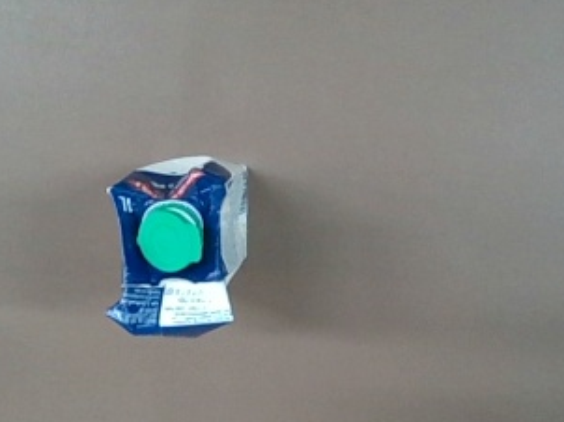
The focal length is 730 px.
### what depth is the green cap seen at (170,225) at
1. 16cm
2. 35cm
2

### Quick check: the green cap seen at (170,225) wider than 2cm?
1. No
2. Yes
2

